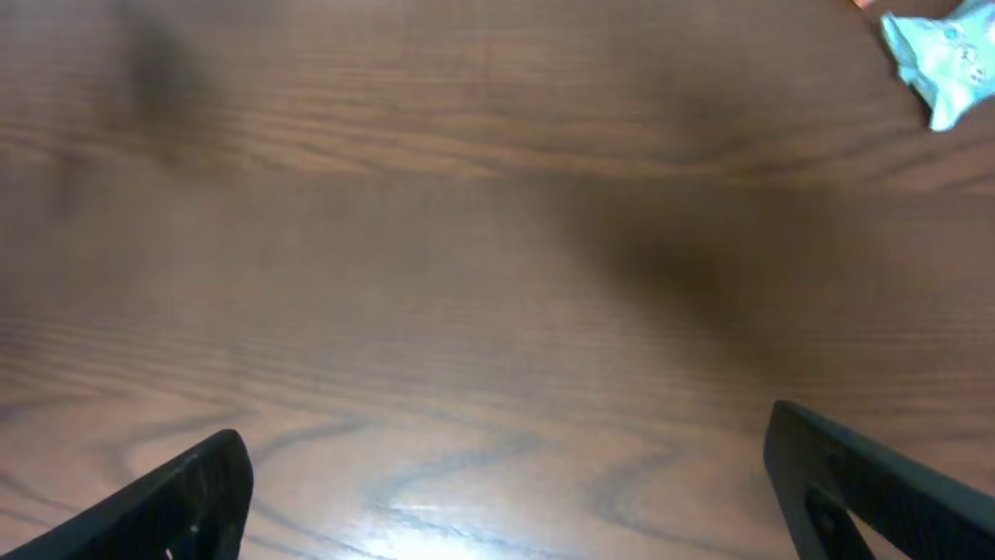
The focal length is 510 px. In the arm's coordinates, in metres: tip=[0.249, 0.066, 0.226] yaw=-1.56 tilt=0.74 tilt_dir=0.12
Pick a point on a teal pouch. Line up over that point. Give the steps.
Teal pouch: at (941, 47)
Going straight down, the gripper lands at: (530, 445)
Gap right in the image ≈ 0.267 m
Gap up in the image ≈ 0.244 m
Image right, in the arm's axes = (cos(yaw), sin(yaw)) = (cos(-1.56), sin(-1.56)) = (0.011, -1.000)
Image up, in the arm's axes = (-sin(yaw), cos(yaw)) = (1.000, 0.011)
Move = gap right * image right + gap up * image up = 0.267 * (0.011, -1.000) + 0.244 * (1.000, 0.011) = (0.247, -0.264) m
Target = tip + move = (0.249, 0.066) + (0.247, -0.264) = (0.496, -0.198) m
Length of the move = sqrt(0.247^2 + (-0.264)^2) = 0.362 m
Already lined up (within 0.02 m)? 0.362 >= 0.02, so no
